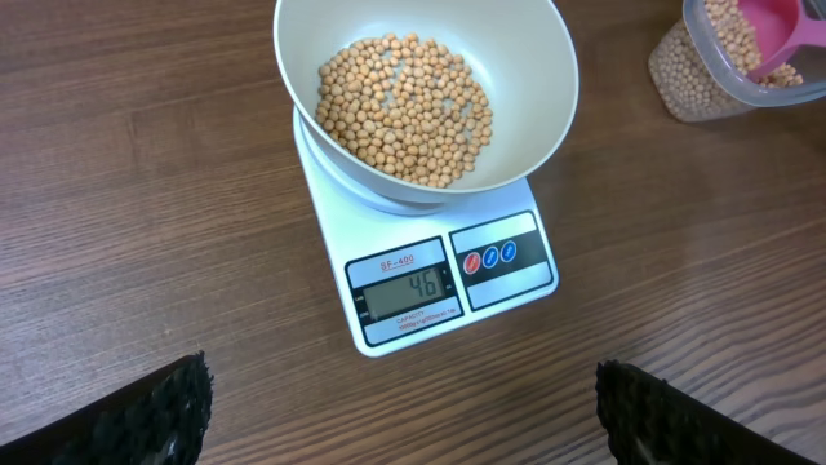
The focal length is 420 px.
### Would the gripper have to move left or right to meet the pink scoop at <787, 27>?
right

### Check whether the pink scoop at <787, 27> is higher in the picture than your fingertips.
yes

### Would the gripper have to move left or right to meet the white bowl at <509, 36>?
right

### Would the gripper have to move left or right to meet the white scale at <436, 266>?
right

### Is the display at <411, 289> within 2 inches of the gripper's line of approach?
no

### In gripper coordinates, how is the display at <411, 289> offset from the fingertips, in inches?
left 0.1 / down 3.1 / forward 6.1

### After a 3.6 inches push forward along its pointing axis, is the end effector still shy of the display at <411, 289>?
yes

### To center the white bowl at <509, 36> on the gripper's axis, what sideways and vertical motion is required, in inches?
right 2.5 / up 2.7

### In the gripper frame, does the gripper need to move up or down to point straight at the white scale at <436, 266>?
down

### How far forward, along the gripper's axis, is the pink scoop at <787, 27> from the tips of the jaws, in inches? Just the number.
11.1

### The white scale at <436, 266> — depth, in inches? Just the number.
10.9

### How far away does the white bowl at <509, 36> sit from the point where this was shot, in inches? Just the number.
10.8

